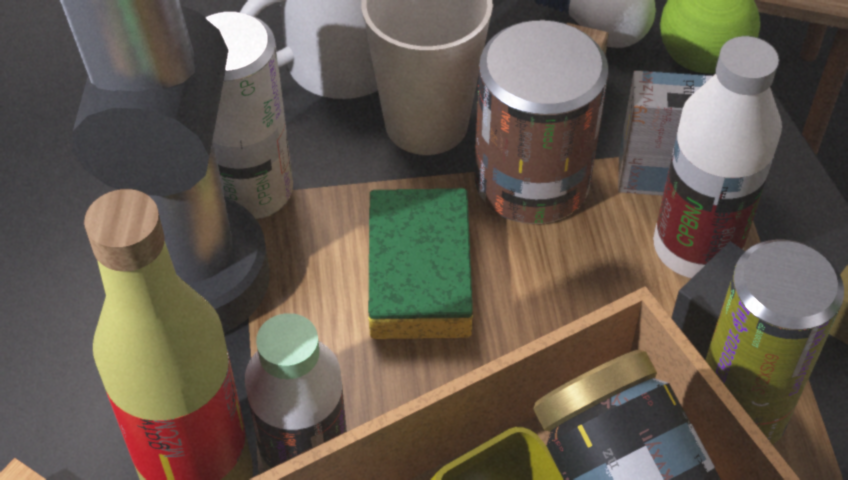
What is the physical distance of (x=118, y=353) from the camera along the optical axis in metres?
0.60

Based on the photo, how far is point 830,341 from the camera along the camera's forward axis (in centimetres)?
78.4

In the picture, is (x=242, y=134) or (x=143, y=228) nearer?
(x=143, y=228)

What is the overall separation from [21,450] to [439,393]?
243mm

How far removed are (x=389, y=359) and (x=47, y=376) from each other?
0.20 m

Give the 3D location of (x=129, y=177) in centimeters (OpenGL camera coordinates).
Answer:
(-14.8, 3.1, -67.3)

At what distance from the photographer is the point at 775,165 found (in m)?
0.86

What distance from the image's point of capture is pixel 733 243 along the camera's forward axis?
2.536 ft

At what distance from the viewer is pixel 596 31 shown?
876 millimetres

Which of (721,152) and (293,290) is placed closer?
(721,152)

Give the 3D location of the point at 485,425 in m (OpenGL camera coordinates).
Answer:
(0.033, -0.101, -0.726)

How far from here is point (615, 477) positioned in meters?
0.60

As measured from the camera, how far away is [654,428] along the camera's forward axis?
59.9 centimetres

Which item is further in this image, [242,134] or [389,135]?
[389,135]

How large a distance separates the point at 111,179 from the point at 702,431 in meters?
0.34

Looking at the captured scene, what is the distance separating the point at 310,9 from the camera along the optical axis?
0.84 m

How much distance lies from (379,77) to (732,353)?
285 millimetres
